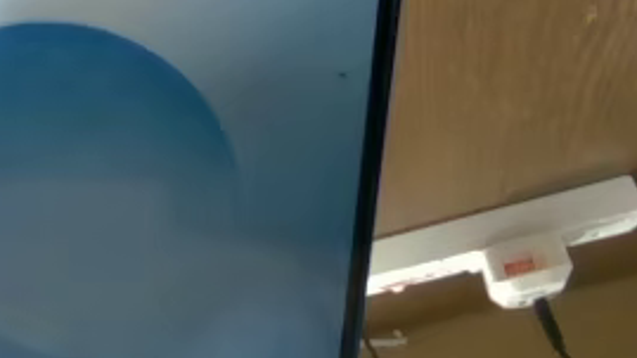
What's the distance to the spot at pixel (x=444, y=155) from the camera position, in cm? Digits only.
42.8
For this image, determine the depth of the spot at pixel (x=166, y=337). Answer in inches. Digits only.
4.0
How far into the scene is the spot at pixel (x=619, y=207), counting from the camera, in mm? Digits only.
541
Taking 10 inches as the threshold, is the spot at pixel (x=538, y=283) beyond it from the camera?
Yes
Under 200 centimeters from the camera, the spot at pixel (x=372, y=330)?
Yes
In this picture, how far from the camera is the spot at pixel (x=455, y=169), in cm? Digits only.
45.2
